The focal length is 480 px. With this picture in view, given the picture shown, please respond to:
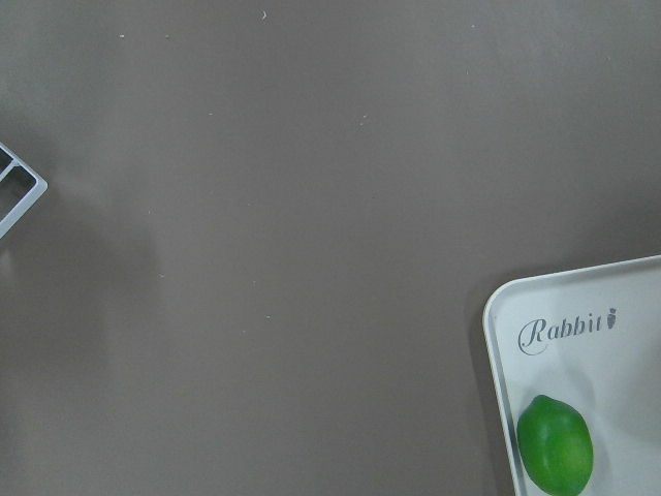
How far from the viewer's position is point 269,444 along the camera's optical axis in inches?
14.57

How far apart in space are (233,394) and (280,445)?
53 mm

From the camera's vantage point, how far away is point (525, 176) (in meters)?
0.41

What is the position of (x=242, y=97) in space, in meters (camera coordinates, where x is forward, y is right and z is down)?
(0.397, -0.073, -0.127)

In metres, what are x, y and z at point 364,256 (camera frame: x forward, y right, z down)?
(0.390, 0.027, 0.005)

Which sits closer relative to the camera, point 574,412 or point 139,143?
point 574,412

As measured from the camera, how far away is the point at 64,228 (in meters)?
0.38

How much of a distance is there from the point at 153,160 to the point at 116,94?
63mm

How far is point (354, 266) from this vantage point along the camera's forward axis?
389mm

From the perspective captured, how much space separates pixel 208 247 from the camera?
1.256 feet

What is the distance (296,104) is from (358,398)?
24.4 cm

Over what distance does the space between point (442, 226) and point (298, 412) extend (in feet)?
0.62

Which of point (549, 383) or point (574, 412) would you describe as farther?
point (549, 383)

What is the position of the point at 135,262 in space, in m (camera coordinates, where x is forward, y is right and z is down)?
(0.378, -0.154, 0.010)

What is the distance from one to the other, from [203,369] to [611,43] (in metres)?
0.45

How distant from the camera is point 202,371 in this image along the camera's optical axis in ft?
1.22

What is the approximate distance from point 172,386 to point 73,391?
0.07 meters

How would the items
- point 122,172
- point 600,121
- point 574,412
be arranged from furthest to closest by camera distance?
point 600,121, point 122,172, point 574,412

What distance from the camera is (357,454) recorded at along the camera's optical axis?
373 millimetres

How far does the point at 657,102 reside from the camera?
42.0cm

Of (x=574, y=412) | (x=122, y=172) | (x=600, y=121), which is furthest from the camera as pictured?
(x=600, y=121)

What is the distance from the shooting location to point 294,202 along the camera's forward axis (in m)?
0.39

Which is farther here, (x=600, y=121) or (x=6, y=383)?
(x=600, y=121)
